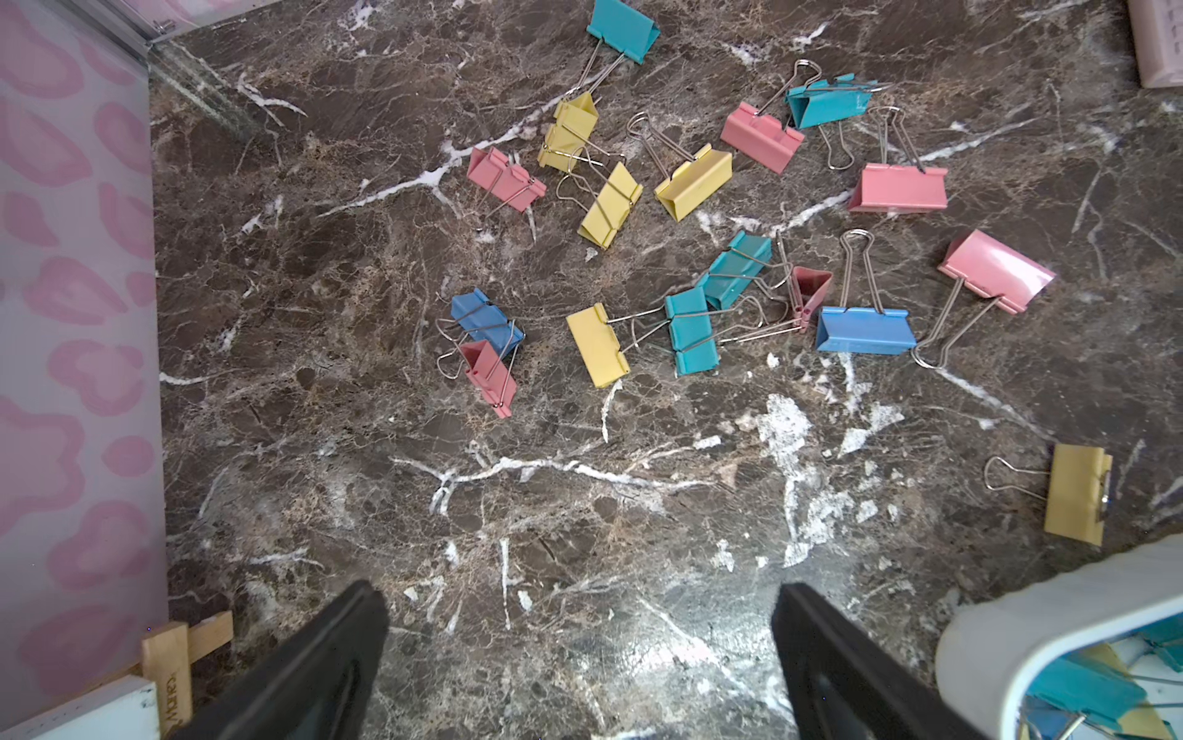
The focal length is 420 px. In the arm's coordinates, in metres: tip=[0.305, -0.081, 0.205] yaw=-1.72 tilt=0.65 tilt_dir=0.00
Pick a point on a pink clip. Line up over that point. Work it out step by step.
Pink clip: pixel (515, 189)
Spot straight below the gripper: (611, 499)
Error right in the picture ≈ -0.064 m
Error up in the picture ≈ 0.204 m
Picture right, in the arm's axes = (cos(yaw), sin(yaw)) = (cos(-1.72), sin(-1.72)) = (-0.149, -0.989)
Picture up, in the arm's axes = (-sin(yaw), cos(yaw)) = (0.989, -0.149)
Move = error right * picture right + error up * picture up = -0.064 * (-0.149, -0.989) + 0.204 * (0.989, -0.149) = (0.211, 0.033) m
New position = tip + move = (0.305, -0.081) + (0.211, 0.033) = (0.516, -0.048) m
Distance to move = sqrt(0.211^2 + 0.033^2) = 0.214 m
Lined up before the move (within 0.02 m)? 0.214 >= 0.02, so no
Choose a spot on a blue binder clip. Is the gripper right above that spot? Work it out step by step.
Blue binder clip: pixel (852, 330)
Spot straight below the gripper: (611, 499)
Error right in the picture ≈ 0.155 m
Error up in the picture ≈ 0.101 m
Picture right, in the arm's axes = (cos(yaw), sin(yaw)) = (cos(-1.72), sin(-1.72)) = (-0.149, -0.989)
Picture up, in the arm's axes = (-sin(yaw), cos(yaw)) = (0.989, -0.149)
Move = error right * picture right + error up * picture up = 0.155 * (-0.149, -0.989) + 0.101 * (0.989, -0.149) = (0.077, -0.168) m
New position = tip + move = (0.305, -0.081) + (0.077, -0.168) = (0.382, -0.249) m
Distance to move = sqrt(0.077^2 + (-0.168)^2) = 0.185 m
Lined up (within 0.02 m)? 0.185 >= 0.02, so no
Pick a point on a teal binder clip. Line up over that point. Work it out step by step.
Teal binder clip: pixel (737, 266)
Spot straight below the gripper: (611, 499)
Error right in the picture ≈ 0.088 m
Error up in the picture ≈ 0.146 m
Picture right, in the arm's axes = (cos(yaw), sin(yaw)) = (cos(-1.72), sin(-1.72)) = (-0.149, -0.989)
Picture up, in the arm's axes = (-sin(yaw), cos(yaw)) = (0.989, -0.149)
Move = error right * picture right + error up * picture up = 0.088 * (-0.149, -0.989) + 0.146 * (0.989, -0.149) = (0.131, -0.109) m
New position = tip + move = (0.305, -0.081) + (0.131, -0.109) = (0.436, -0.190) m
Distance to move = sqrt(0.131^2 + (-0.109)^2) = 0.170 m
Lined up before the move (within 0.02 m)? 0.170 >= 0.02, so no
